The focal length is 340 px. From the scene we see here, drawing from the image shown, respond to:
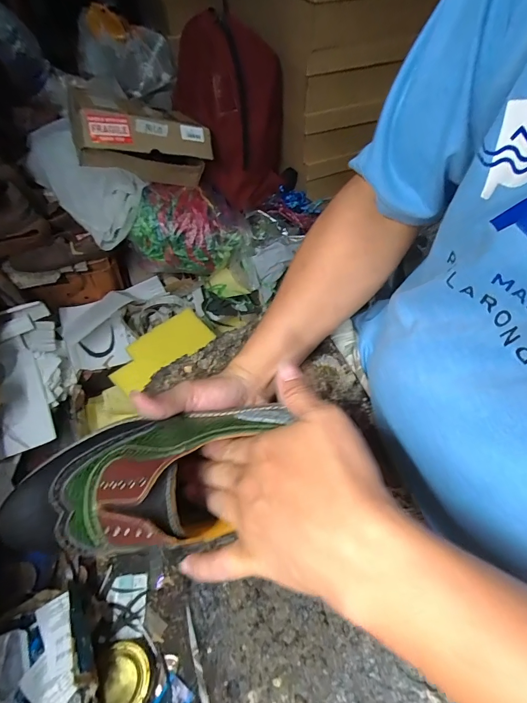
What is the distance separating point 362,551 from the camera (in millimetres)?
162

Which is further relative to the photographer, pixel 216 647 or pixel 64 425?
pixel 64 425

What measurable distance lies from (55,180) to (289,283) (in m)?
0.659

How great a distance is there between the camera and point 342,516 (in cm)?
17.3

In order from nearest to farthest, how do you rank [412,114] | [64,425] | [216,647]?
[412,114] < [216,647] < [64,425]

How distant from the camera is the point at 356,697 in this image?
0.881 ft

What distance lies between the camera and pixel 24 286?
788 mm

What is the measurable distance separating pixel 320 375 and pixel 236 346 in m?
0.112

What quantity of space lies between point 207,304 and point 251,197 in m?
0.315

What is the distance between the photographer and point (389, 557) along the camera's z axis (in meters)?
0.157

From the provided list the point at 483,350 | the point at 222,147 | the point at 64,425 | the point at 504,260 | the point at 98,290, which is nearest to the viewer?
the point at 504,260

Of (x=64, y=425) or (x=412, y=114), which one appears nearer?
(x=412, y=114)

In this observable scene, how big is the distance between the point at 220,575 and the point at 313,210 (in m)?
0.960

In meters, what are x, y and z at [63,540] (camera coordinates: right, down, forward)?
(-0.155, 0.146, 0.273)

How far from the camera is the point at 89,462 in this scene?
28.0cm

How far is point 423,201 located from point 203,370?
29.4 cm

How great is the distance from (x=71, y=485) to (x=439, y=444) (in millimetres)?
281

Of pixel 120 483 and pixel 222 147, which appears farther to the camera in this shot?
pixel 222 147

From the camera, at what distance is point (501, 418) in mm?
192

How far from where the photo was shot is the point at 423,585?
0.488 ft

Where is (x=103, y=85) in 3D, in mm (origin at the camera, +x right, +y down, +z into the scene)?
(-382, -637, 817)

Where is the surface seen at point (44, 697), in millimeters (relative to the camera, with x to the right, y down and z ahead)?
(-313, 495, 510)

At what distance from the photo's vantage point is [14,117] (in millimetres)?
842
